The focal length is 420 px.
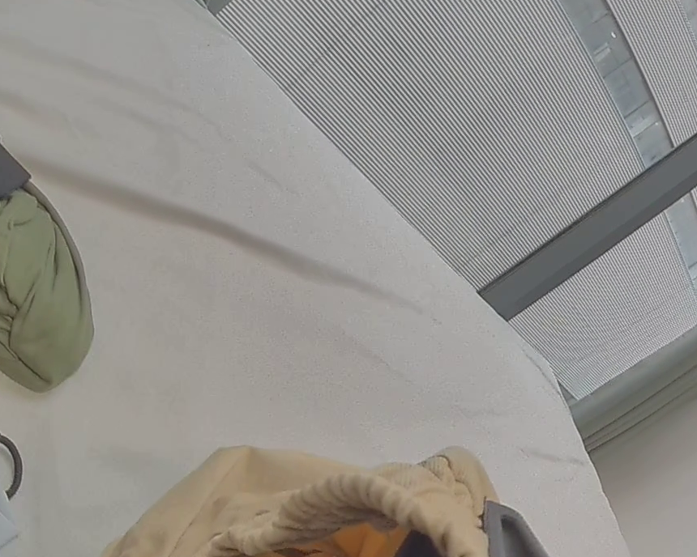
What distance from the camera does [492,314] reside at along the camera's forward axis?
1.34m

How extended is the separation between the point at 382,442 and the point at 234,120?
1.850 ft

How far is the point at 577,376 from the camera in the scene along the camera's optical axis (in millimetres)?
1609

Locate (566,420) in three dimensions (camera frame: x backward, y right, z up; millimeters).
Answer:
(-1239, 715, -487)

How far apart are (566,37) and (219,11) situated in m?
0.97

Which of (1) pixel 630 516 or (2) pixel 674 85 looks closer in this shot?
(2) pixel 674 85

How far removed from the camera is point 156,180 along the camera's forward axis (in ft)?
1.52

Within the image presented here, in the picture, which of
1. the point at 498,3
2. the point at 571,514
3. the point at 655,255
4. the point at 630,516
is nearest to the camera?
the point at 571,514

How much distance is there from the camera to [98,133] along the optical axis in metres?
0.42

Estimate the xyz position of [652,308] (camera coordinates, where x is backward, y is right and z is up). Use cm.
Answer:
(-142.1, 122.4, -12.3)

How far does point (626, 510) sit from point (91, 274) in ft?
7.26

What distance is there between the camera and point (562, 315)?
4.699 feet

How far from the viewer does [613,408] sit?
5.190 feet

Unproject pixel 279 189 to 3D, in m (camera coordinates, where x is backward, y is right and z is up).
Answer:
(-0.694, -0.115, 0.144)

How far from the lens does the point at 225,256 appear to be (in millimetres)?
485

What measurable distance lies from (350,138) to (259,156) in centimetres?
58.4

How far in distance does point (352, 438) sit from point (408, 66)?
40.50 inches

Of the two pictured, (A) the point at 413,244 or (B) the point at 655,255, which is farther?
(B) the point at 655,255

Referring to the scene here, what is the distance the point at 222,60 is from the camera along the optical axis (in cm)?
83.5

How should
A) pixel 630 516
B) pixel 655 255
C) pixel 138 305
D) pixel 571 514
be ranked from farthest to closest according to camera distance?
1. pixel 630 516
2. pixel 655 255
3. pixel 571 514
4. pixel 138 305

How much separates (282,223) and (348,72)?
70.4 cm

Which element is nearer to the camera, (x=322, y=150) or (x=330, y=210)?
(x=330, y=210)

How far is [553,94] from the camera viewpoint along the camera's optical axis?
1.13 m
